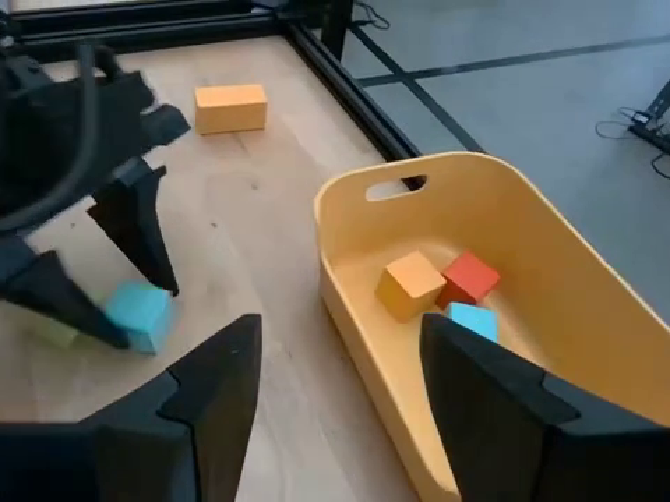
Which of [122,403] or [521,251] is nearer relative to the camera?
[122,403]

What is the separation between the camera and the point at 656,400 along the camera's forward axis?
0.806ft

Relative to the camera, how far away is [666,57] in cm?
283.3

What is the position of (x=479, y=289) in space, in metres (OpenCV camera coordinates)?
(0.091, 0.025, 0.297)

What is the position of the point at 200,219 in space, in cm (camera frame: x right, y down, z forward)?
(-10.2, -2.4, 33.7)

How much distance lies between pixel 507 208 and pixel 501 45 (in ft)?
8.86

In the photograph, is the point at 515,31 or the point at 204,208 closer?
the point at 204,208

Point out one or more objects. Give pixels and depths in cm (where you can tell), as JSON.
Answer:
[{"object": "yellow tray", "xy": [575, 265], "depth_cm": 27.4}, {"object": "blue cube", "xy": [472, 324]}, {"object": "red cube", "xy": [469, 276], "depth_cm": 30.2}, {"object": "orange cube", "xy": [411, 280], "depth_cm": 29.2}]

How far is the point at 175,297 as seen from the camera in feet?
0.96

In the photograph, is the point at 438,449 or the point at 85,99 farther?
the point at 438,449

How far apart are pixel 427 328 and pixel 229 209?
0.27m

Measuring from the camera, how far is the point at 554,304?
11.45 inches

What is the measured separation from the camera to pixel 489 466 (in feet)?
0.25

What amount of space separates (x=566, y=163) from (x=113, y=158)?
2144mm

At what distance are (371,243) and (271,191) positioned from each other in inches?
3.86

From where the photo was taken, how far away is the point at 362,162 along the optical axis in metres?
0.41

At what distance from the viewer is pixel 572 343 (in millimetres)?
284

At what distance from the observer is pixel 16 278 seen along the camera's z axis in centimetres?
18.7
